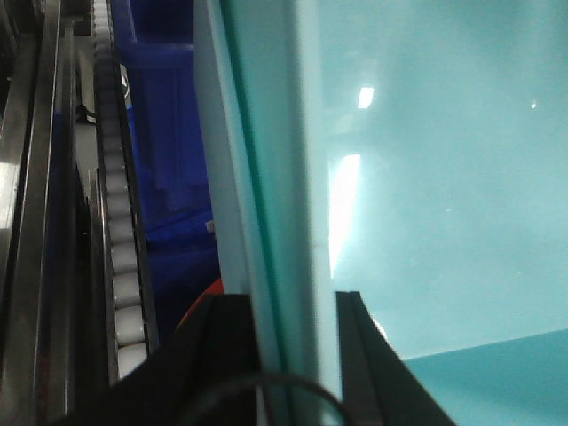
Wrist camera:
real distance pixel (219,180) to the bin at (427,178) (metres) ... 0.11
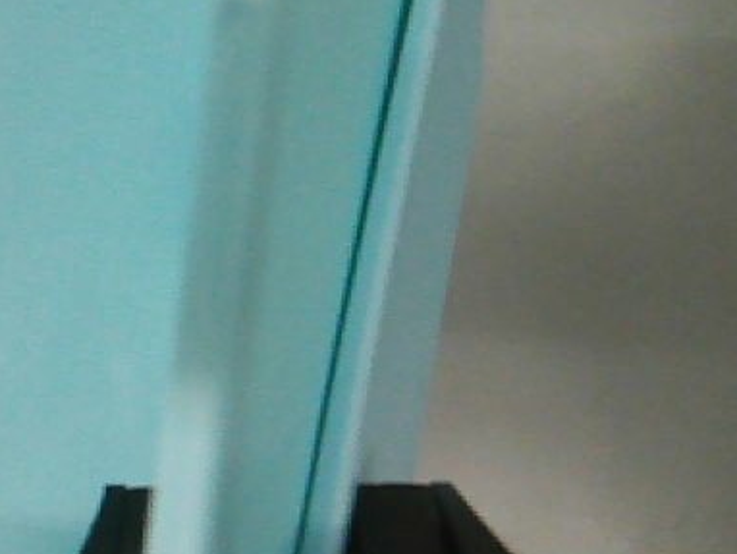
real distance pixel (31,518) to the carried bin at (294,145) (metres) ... 0.12
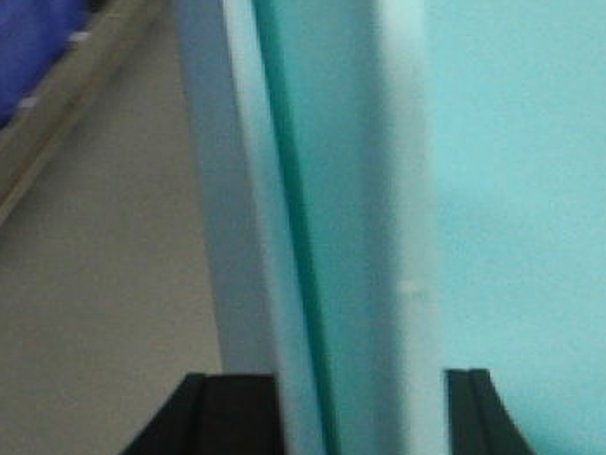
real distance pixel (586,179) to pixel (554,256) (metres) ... 0.02
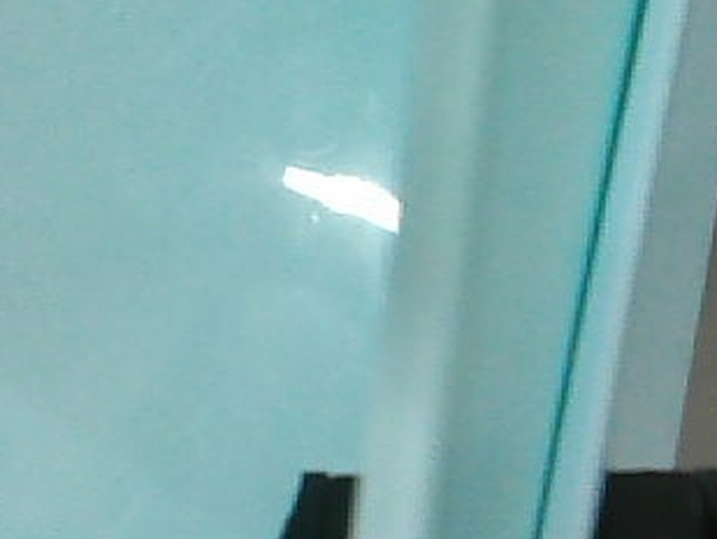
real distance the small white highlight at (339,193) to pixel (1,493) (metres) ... 0.08
